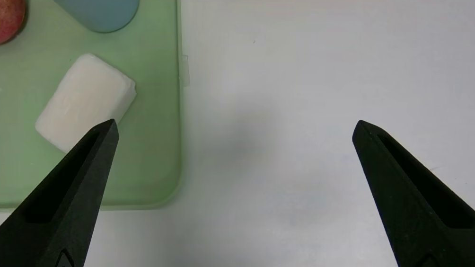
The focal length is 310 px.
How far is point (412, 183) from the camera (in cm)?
8.3
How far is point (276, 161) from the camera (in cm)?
26.7
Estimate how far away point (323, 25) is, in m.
0.28
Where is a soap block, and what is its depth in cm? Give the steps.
Location: (94, 95)
Endpoints: (59, 148), (112, 67)
Apparent size = sqrt((112 - 59)^2 + (148 - 67)^2) = 97 px
Real size ≈ 8.4 cm
Distance = focal length * real size / apparent size = 310 * 8.4 / 97 = 26.8 cm
